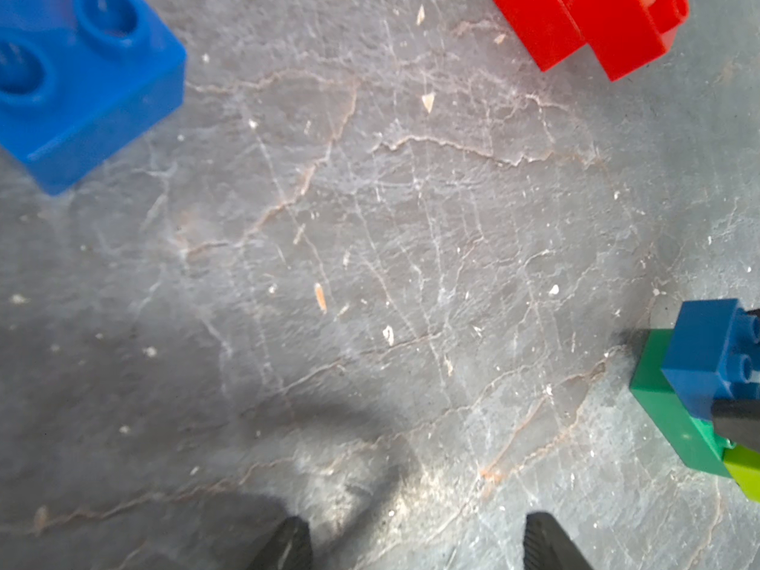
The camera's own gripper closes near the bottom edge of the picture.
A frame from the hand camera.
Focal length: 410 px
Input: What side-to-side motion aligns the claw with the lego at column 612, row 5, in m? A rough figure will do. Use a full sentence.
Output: The arm's lateral step to align the jaws with the lego at column 612, row 5 is 0.06 meters to the right.
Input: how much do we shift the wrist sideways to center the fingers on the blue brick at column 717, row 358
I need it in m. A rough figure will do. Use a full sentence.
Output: To be in line with the blue brick at column 717, row 358, the fingertips should slide 0.11 meters to the right.
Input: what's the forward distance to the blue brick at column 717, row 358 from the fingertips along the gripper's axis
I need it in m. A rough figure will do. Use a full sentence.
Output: Along where the gripper points, the separation between its tips and the blue brick at column 717, row 358 is 0.06 meters.
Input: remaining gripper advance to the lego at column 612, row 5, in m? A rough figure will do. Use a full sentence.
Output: Depth-wise, along the approach, the lego at column 612, row 5 lies in front of the fingers by 0.09 meters.
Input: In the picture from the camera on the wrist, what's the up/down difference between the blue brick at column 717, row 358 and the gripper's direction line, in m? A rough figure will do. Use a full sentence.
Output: In the end effector frame, the vertical misalignment between the approach axis and the blue brick at column 717, row 358 is 0.01 meters up.
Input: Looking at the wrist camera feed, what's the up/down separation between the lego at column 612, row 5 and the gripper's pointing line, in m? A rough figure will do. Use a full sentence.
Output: The up/down move of the end effector in its own frame that lines it up with the lego at column 612, row 5 is 0.11 meters up.
